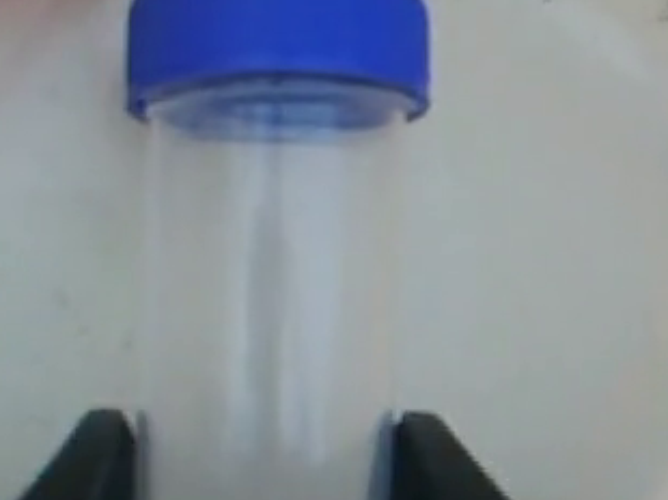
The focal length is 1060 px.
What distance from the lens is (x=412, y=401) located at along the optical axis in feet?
0.474

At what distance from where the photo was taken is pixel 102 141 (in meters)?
0.134

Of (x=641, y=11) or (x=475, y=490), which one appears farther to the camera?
(x=641, y=11)

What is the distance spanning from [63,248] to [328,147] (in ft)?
0.157

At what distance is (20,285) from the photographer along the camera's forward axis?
0.432 ft

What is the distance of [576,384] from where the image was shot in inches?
5.92

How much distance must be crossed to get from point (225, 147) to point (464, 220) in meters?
0.055

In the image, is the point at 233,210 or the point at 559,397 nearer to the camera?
the point at 233,210

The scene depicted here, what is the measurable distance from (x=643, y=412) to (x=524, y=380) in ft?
0.059

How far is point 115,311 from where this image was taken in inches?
5.29

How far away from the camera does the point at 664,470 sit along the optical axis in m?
0.153

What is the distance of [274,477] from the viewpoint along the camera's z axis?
0.325 ft

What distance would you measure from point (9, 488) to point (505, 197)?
76 millimetres

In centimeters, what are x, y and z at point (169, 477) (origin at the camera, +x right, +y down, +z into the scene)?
(-1.5, 2.1, 10.0)

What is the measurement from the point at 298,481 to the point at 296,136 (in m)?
0.032

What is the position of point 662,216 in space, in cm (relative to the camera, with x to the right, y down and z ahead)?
(4.6, -0.5, 15.4)

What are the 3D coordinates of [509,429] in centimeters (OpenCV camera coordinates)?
(2.4, 2.4, 14.8)

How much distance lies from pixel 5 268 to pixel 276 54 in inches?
2.19

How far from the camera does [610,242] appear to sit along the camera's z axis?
0.152 meters

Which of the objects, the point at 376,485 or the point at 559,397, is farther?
the point at 559,397

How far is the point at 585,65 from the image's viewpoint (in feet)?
0.498
